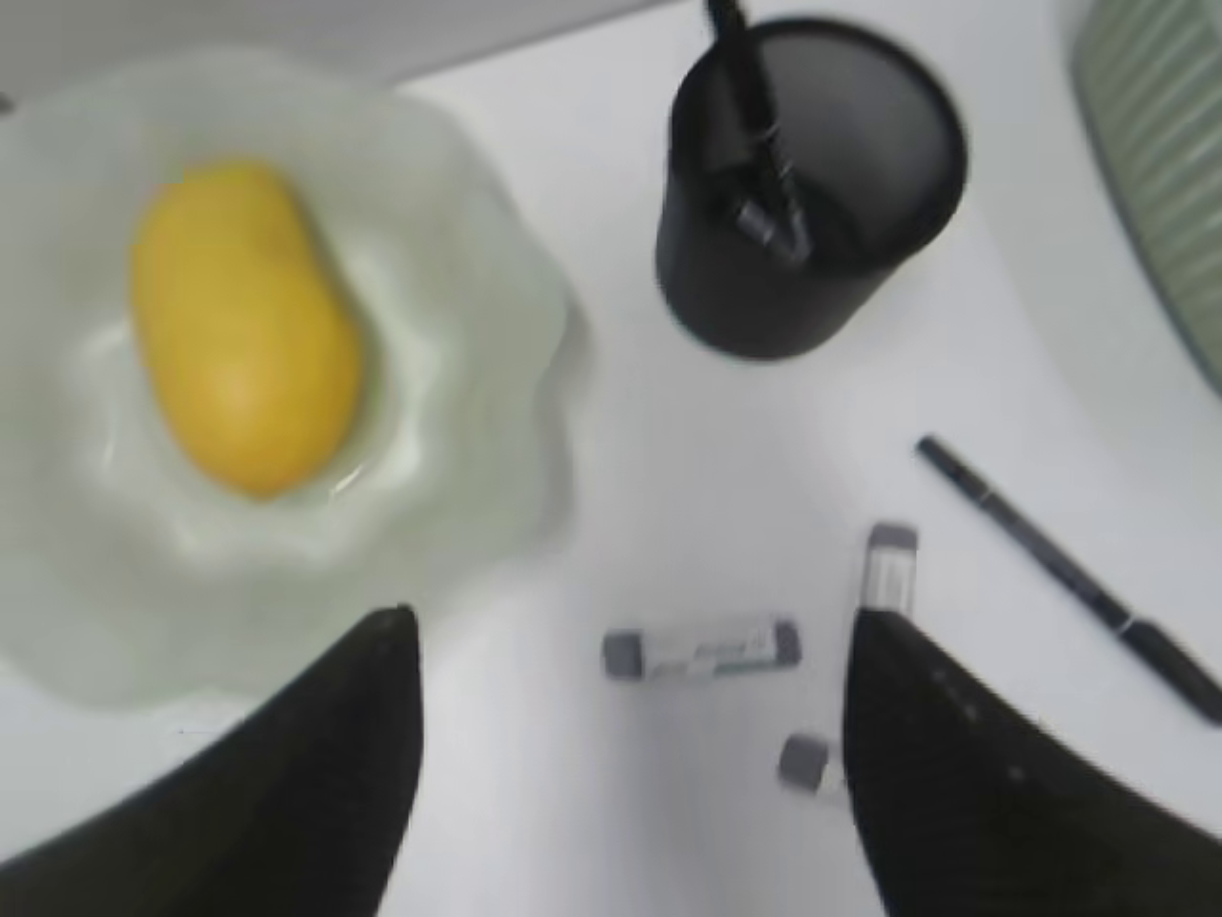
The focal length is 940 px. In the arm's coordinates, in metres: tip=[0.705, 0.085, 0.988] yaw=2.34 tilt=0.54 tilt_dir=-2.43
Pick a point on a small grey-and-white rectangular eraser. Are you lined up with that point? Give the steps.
Small grey-and-white rectangular eraser: at (701, 652)
Where the gripper would land: (599, 628)
Gap right in the picture ≈ 0.035 m
Gap up in the picture ≈ -0.007 m
Picture right, in the arm's axes = (cos(yaw), sin(yaw)) = (cos(2.34), sin(2.34)) = (-0.696, 0.718)
Picture up, in the arm's axes = (-sin(yaw), cos(yaw)) = (-0.718, -0.696)
Move = gap right × picture right + gap up × picture up = 0.035 × (-0.696, 0.718) + (-0.007) × (-0.718, -0.696) = (-0.019, 0.030) m
Target = tip + move = (0.705, 0.085) + (-0.019, 0.030) = (0.686, 0.115) m
Length of the move = √((-0.019)² + 0.030²) = 0.036 m
Lined up (within 0.02 m)? 0.036 ≥ 0.02, so no
